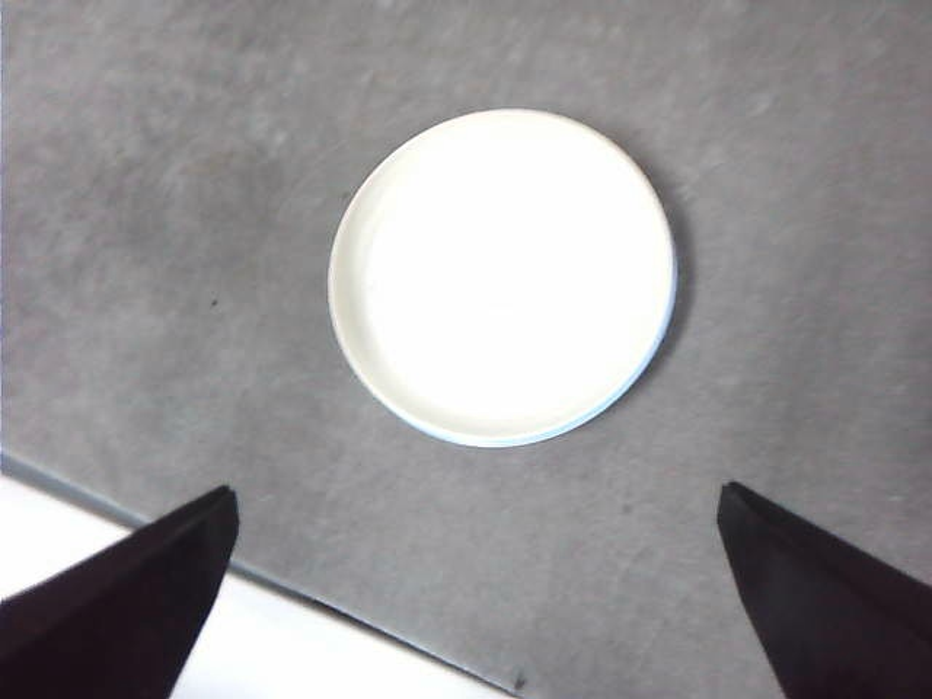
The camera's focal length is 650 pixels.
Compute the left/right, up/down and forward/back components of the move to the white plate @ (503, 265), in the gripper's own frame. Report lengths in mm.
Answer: right by 16, down by 29, forward by 300
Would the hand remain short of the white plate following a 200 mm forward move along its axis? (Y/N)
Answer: Y
